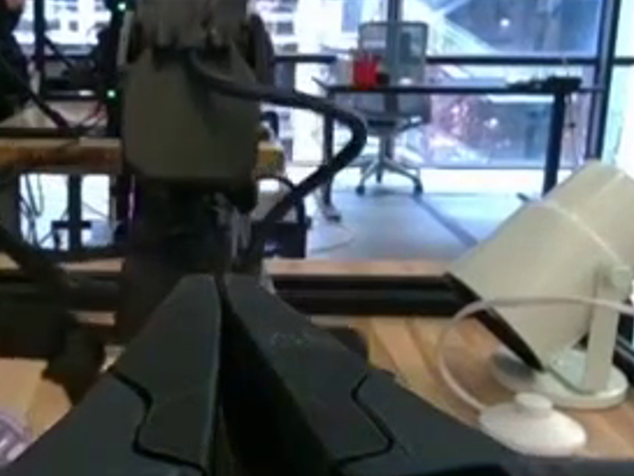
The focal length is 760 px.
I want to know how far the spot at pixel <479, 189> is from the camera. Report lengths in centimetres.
477.4 cm
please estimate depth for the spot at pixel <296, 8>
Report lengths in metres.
4.447 m
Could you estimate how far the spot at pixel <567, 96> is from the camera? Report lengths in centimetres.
466.2 cm
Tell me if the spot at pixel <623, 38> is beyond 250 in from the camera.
no
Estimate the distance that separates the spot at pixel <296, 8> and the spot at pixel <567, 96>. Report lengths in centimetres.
163.2 cm
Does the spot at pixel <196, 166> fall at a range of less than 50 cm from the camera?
yes
